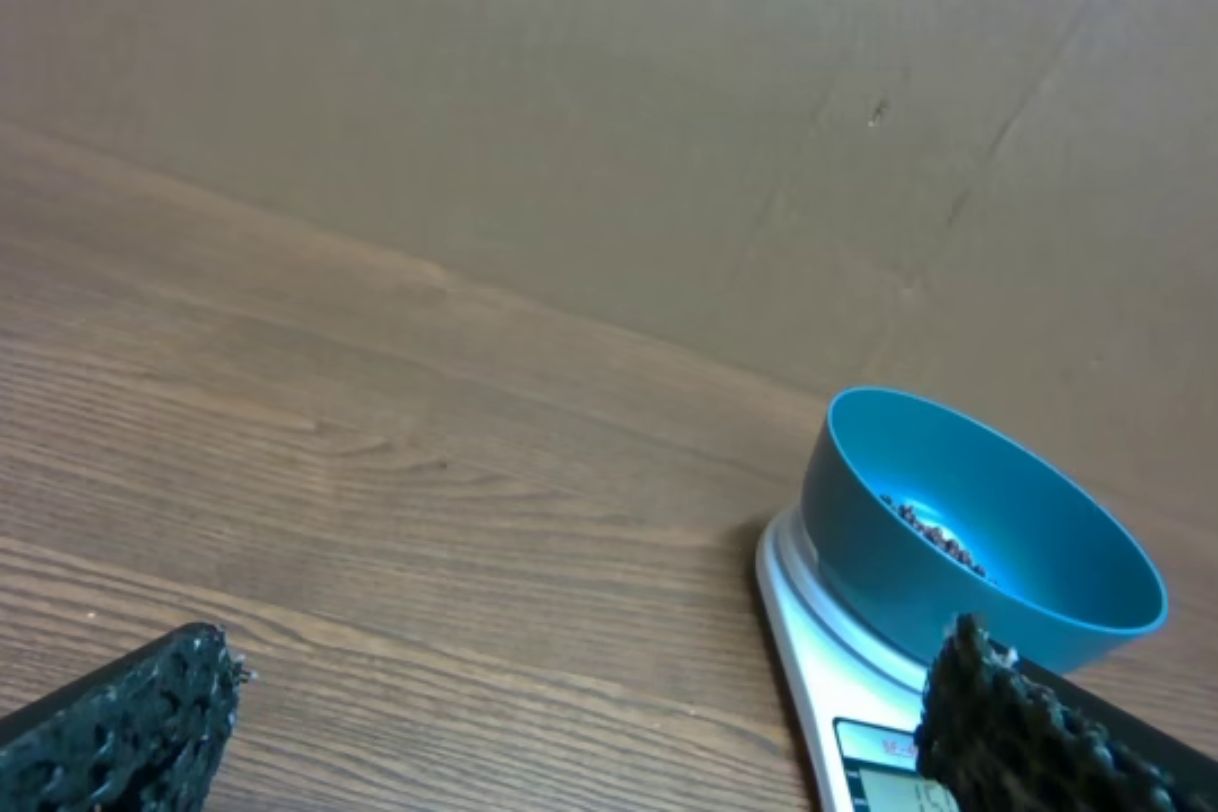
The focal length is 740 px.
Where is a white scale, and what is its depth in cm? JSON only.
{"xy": [853, 677], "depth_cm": 32.6}
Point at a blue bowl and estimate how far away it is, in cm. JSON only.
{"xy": [1070, 596], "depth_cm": 37.0}
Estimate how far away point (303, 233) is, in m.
0.56
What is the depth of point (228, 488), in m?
0.32
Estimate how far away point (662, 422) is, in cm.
51.1
